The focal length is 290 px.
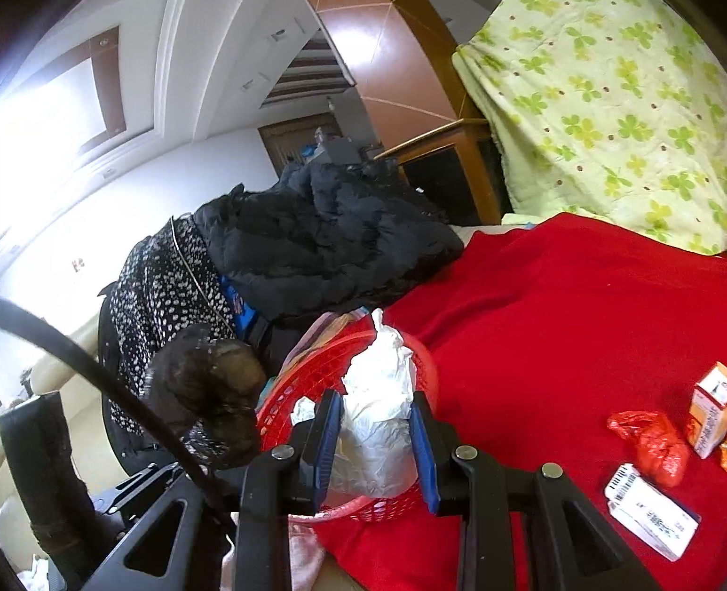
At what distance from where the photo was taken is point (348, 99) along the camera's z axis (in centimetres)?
443.6

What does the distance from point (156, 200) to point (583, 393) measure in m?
4.411

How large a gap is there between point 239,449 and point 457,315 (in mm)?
460

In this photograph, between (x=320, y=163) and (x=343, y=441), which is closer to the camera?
(x=343, y=441)

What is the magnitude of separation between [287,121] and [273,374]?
191.27 inches

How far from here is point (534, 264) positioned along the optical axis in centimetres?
56.2

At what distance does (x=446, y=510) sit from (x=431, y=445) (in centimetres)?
2.4

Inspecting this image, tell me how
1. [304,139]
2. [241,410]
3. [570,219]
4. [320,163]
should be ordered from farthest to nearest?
[304,139] → [320,163] → [570,219] → [241,410]

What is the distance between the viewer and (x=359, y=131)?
4828 millimetres

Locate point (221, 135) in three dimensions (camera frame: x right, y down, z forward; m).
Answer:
(-2.152, -2.482, 3.558)

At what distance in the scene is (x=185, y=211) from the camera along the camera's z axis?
333.3 cm

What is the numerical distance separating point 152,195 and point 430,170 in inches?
151.20

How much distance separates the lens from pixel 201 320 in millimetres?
490

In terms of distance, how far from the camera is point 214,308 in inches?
21.09

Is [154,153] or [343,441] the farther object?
[154,153]

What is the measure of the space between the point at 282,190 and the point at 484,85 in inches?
31.71

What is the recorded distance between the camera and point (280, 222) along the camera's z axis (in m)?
0.718

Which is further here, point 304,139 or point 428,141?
point 304,139

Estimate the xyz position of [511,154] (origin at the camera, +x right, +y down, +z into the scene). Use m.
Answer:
(0.536, -0.533, 0.880)

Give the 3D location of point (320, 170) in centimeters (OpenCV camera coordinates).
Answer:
(-11.2, -32.5, 69.4)

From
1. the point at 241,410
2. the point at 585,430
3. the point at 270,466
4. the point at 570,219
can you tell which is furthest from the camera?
the point at 570,219

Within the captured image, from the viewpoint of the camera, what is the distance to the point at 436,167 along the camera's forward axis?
98.3 centimetres

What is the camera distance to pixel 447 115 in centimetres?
83.1
